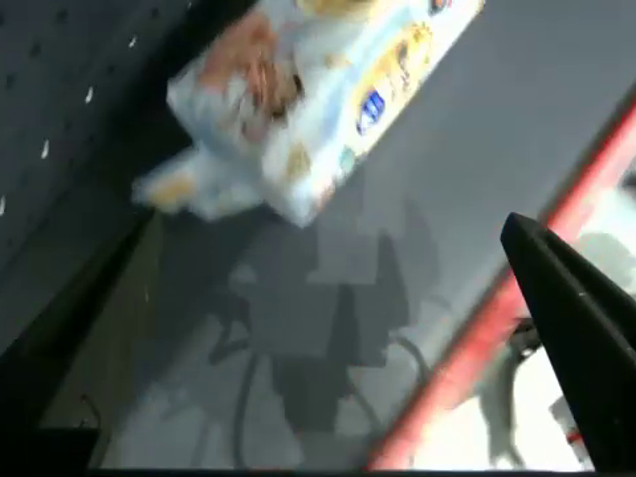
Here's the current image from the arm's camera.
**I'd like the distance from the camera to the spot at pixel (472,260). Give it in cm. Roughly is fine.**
~26 cm

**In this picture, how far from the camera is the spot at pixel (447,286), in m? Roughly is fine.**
~0.27 m

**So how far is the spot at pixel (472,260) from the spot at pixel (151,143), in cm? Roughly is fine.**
~26 cm

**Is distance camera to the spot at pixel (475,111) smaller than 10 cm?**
No

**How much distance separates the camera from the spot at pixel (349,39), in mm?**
~196 mm

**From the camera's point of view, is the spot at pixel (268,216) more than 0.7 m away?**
No

